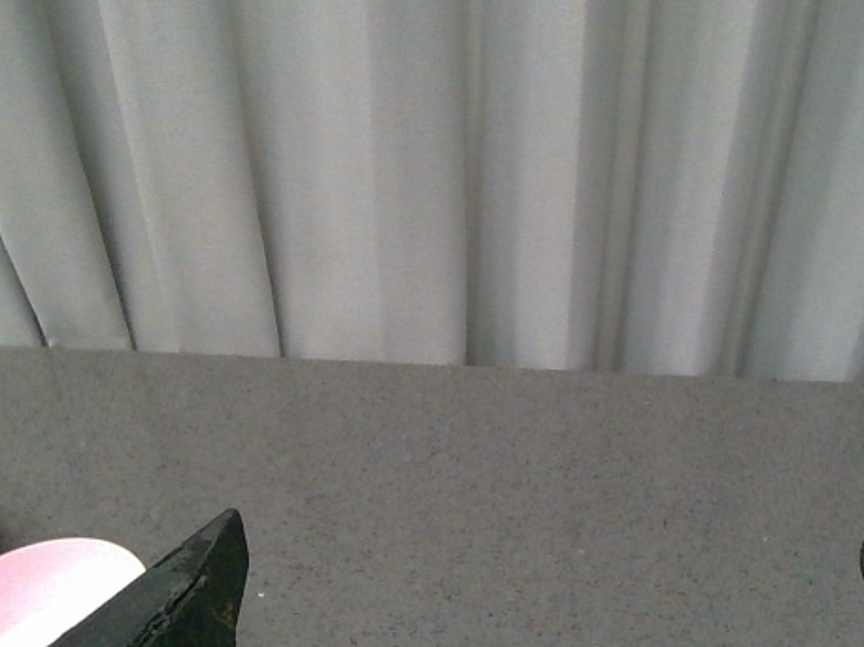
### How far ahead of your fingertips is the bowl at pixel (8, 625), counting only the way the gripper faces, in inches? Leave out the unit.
8.4

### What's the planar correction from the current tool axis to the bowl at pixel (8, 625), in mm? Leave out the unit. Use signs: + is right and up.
[-276, -274]

